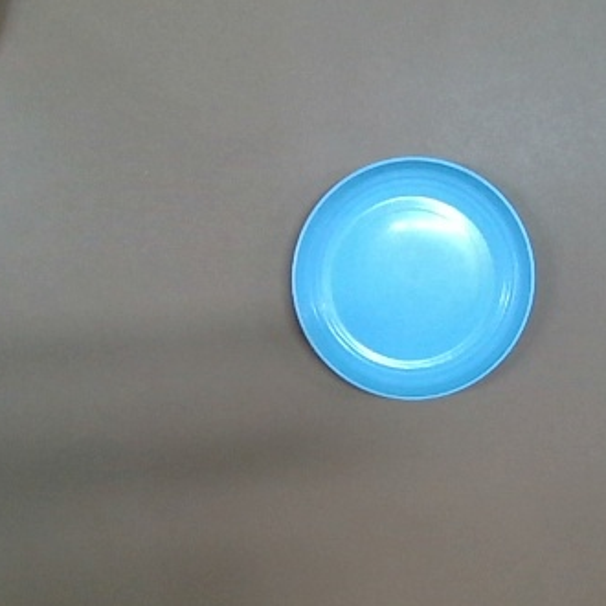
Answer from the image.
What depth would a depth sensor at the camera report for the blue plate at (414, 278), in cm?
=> 59.6
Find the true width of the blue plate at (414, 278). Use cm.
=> 19.9
